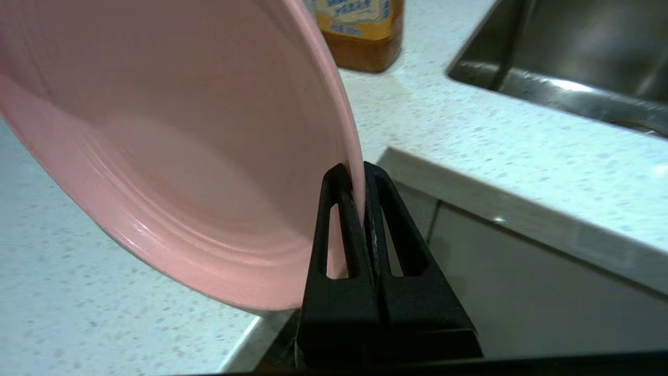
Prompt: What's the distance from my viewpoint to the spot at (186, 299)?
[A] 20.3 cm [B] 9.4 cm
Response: A

